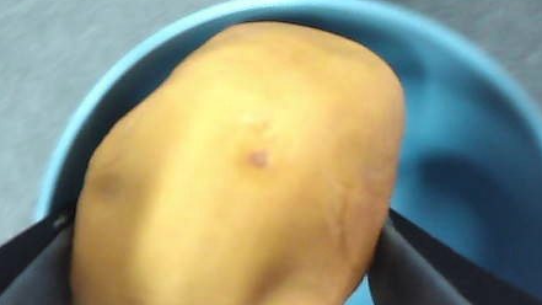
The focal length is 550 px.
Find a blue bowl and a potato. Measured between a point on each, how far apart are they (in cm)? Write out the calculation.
Blue bowl: pixel (488, 182), depth ~ 13.9 cm
Potato: pixel (234, 204), depth ~ 8.8 cm
Offset in the image plane ~ 6.4 cm
Depth offset = 13.9 - 8.8 = 5.1 cm
Straight-line distance = sqrt(offset in the image plane**2 + depth offset**2) = sqrt(6.4**2 + 5.1**2) = 8.2 cm
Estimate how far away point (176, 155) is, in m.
0.093
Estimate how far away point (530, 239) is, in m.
0.128
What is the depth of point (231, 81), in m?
0.099
